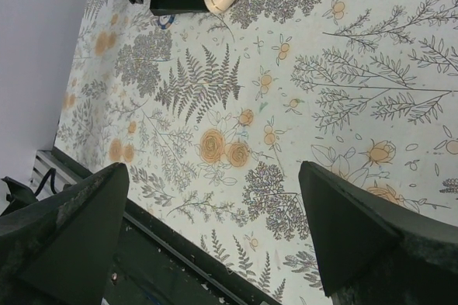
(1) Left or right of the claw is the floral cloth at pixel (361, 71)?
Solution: Right, judging by the image.
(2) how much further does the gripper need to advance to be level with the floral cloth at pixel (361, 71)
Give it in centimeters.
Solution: 13 centimeters more.
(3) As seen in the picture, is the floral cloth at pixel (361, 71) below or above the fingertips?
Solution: In the picture, the floral cloth at pixel (361, 71) is above the fingertips.
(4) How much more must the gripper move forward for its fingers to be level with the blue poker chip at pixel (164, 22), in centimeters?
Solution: Roughly 34 centimeters ahead of the tips.
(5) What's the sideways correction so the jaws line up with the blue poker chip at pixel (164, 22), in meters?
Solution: Maybe 0.07 meters to the left.
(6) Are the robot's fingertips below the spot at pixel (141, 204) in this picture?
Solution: No.
